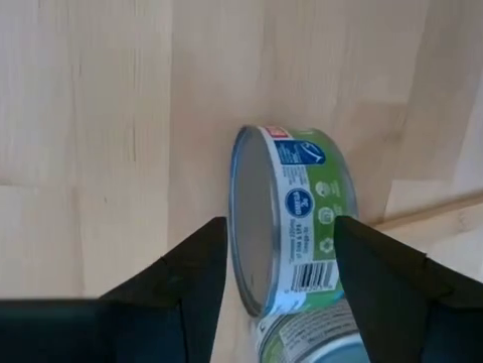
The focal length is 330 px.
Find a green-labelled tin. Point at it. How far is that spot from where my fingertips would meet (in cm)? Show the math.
Where the fingertips would meet: at (278, 237), depth ≈ 10.9 cm
Green-labelled tin: at (291, 185), depth ≈ 11.3 cm
Forward = object depth - fingertip depth = 11.3 - 10.9 = 0.4 cm
Right of the fingertips ≈ 0.5 cm
Down from the fingertips ≈ -1.7 cm
Total distance = √(forward² + right² + down²) = √(0.4² + 0.5² + (-1.7)²) = 1.8 cm
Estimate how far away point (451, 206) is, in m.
0.226
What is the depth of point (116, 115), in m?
0.166
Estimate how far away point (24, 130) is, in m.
0.159
